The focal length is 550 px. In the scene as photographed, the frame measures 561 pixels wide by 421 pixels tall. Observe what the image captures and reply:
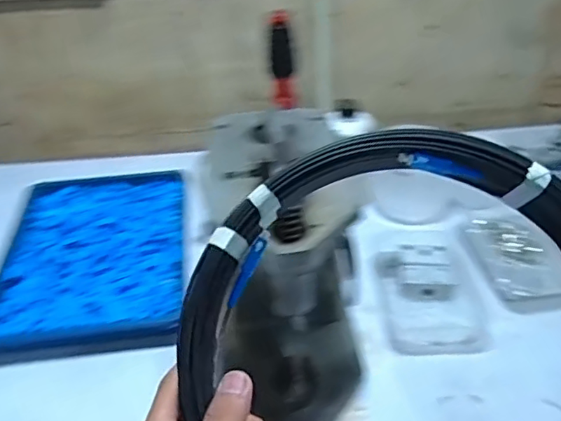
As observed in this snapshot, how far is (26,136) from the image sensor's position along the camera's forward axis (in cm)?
105.1

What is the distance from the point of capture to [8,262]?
0.719 meters

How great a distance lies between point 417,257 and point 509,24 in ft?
1.818

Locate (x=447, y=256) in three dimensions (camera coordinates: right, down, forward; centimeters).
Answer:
(21.3, 5.8, 70.4)

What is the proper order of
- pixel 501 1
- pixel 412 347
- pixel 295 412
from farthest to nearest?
pixel 501 1
pixel 412 347
pixel 295 412

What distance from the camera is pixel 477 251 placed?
749 mm

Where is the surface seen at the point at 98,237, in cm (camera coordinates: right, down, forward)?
(-24.8, 3.6, 76.0)

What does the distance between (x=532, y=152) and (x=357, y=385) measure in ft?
1.634

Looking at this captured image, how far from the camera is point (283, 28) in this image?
597 mm

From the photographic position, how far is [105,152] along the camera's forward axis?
42.73 inches

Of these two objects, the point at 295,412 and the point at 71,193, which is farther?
the point at 71,193

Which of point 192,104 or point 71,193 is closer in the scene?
point 71,193

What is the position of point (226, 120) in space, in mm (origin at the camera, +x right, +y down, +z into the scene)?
(-60, -101, 622)

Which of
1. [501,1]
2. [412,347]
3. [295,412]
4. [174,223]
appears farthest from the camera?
[501,1]

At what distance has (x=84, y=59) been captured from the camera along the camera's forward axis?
101.9cm

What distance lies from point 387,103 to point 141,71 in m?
0.511

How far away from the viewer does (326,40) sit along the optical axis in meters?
0.903

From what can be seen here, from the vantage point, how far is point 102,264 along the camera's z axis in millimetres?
733

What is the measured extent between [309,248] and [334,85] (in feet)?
1.889

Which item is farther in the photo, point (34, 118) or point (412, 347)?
point (34, 118)

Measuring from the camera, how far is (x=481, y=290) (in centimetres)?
68.6

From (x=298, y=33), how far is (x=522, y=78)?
471 millimetres

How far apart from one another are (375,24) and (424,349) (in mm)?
668
